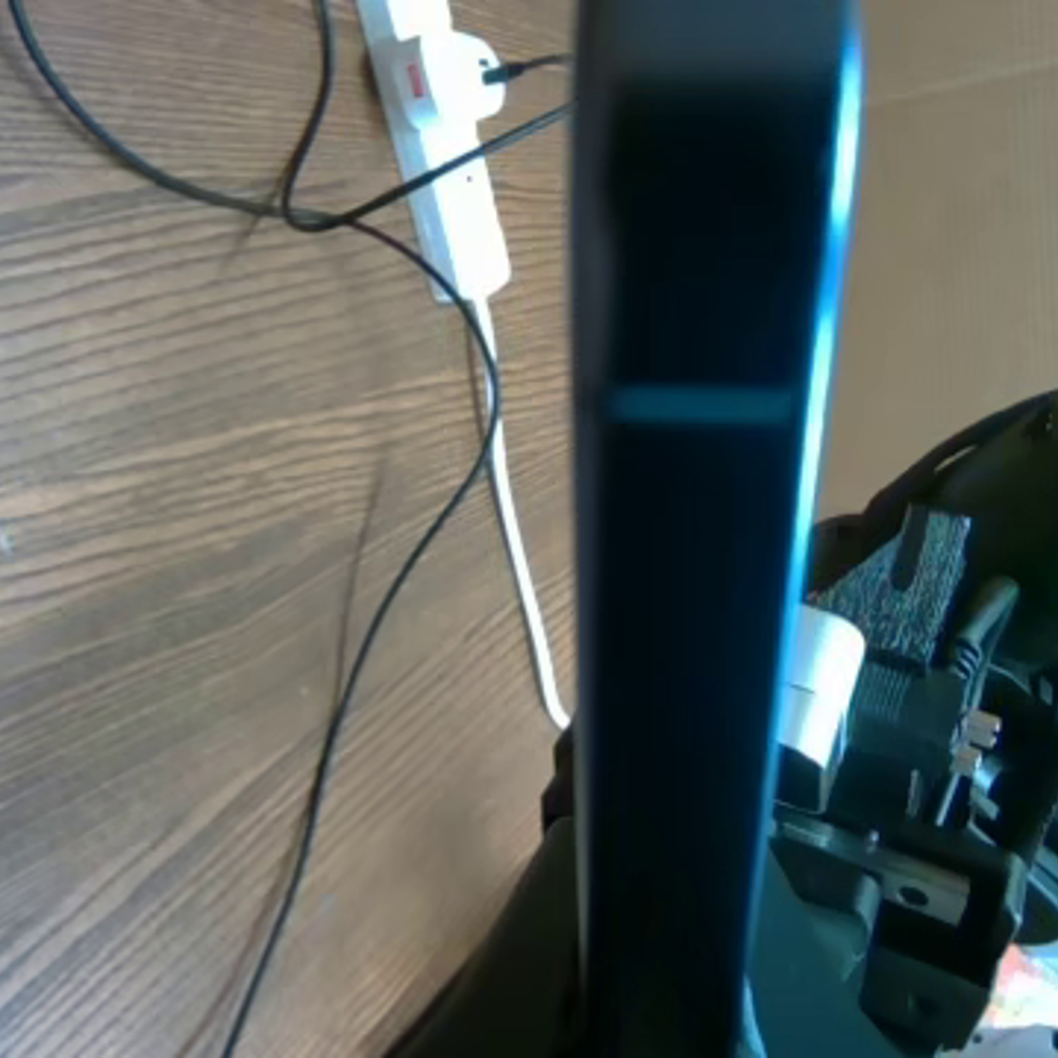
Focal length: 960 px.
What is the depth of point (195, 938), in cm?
44.1
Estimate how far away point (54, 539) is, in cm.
38.9
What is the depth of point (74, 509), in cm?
39.6
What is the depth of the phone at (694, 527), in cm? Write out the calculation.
Physical size ≈ 1.1 cm
Edges: (576, 525), (805, 530)
Apparent size = √((805 - 576)² + (530 - 525)²) = 229 px
Depth = focal length × physical size / apparent size = 960 × 1.1 / 229 = 4.6 cm
